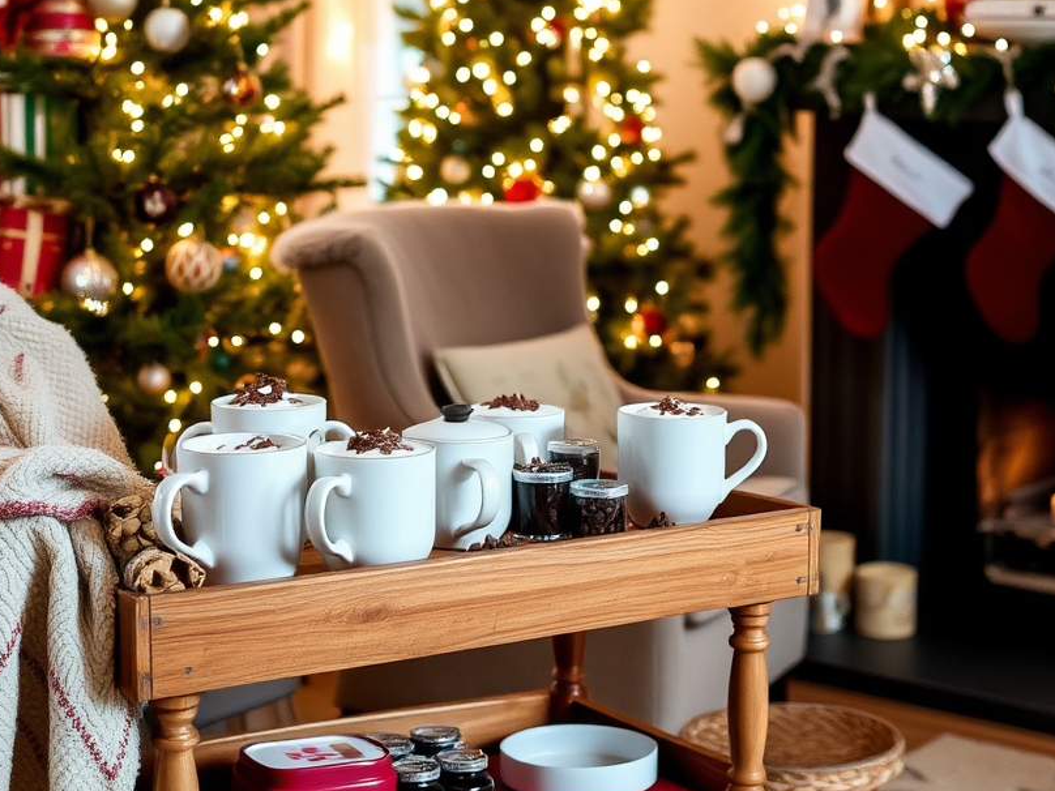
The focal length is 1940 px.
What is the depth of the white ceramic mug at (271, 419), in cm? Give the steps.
Edge pixels: (171, 453), (350, 432)
Physical span ≈ 20.7 cm
Apparent span = √((350 − 171)² + (453 − 432)²) = 180 px
Distance from the camera = focal length × physical span / apparent span = 1940 × 20.7 / 180 = 223.1 cm
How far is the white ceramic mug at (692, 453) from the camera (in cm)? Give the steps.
Edge pixels: (617, 453), (766, 453)
Physical span ≈ 18.6 cm
Apparent span = 766 − 617 = 149 px
Distance from the camera = focal length × physical span / apparent span = 1940 × 18.6 / 149 = 242.2 cm
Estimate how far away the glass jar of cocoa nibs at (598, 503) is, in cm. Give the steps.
Edge pixels: (568, 508), (627, 508)
Physical span ≈ 7.0 cm
Apparent span = 627 − 568 = 59 px
Distance from the camera = focal length × physical span / apparent span = 1940 × 7.0 / 59 = 230.2 cm
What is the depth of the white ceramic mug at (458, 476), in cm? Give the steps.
Edge pixels: (460, 404), (460, 550)
Physical span ≈ 16.8 cm
Apparent span = 550 − 404 = 146 px
Distance from the camera = focal length × physical span / apparent span = 1940 × 16.8 / 146 = 223.2 cm
